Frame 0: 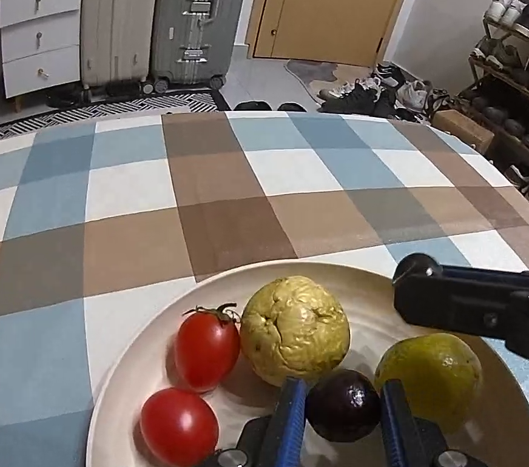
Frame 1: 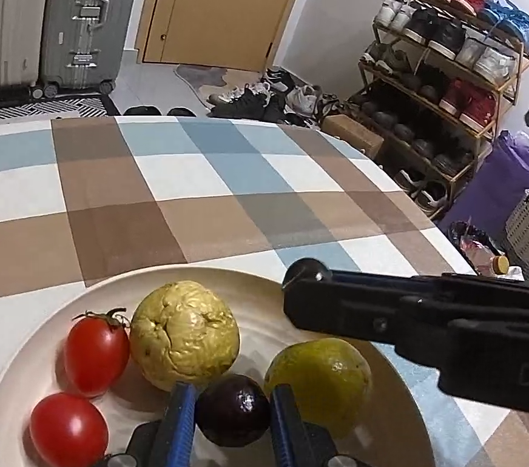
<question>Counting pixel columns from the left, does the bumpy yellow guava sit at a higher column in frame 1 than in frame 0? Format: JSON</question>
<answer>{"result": "no"}</answer>
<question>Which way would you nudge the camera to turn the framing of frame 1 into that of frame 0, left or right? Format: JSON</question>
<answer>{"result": "left"}</answer>
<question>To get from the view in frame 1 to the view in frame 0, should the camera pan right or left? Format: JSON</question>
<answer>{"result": "left"}</answer>
